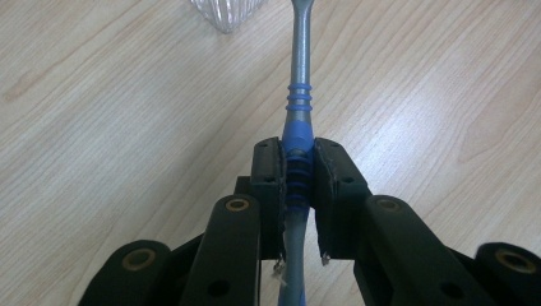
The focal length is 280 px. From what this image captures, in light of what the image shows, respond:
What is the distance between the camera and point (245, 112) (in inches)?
6.57

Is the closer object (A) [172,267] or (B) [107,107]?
(A) [172,267]

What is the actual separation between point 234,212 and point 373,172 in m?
0.124

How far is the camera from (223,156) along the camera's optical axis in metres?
0.165

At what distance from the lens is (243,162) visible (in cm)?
16.5

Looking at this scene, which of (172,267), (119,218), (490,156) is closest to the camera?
(172,267)

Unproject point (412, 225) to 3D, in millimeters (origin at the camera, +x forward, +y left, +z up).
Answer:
(65, -33, -17)

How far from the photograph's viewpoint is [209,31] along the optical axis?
0.167 metres

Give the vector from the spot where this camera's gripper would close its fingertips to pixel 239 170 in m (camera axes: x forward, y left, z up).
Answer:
(0.053, 0.028, -0.008)

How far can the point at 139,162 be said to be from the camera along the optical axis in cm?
16.0

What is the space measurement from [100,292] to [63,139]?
142 millimetres

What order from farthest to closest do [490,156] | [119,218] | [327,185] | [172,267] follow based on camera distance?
[490,156] → [119,218] → [327,185] → [172,267]

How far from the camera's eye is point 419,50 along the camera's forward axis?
0.586 feet

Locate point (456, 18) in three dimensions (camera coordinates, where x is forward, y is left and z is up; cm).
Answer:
(18.2, -12.3, 8.9)

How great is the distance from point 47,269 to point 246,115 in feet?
0.464

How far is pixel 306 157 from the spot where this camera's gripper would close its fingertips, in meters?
0.011

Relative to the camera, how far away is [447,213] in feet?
0.573

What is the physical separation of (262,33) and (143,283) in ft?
0.507

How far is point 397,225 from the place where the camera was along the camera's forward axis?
6.5 cm

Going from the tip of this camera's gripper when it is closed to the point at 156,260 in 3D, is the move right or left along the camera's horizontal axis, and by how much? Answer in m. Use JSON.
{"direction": "left", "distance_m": 0.034}

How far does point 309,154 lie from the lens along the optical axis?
0.332ft

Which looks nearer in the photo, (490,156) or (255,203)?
(255,203)

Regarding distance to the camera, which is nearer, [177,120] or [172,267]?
[172,267]

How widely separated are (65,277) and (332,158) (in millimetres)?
164

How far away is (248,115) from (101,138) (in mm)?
86

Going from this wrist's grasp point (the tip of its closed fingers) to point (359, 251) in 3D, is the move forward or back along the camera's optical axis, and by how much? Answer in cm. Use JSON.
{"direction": "back", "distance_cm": 3.3}

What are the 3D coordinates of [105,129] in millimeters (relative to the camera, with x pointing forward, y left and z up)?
(159, 96, 14)
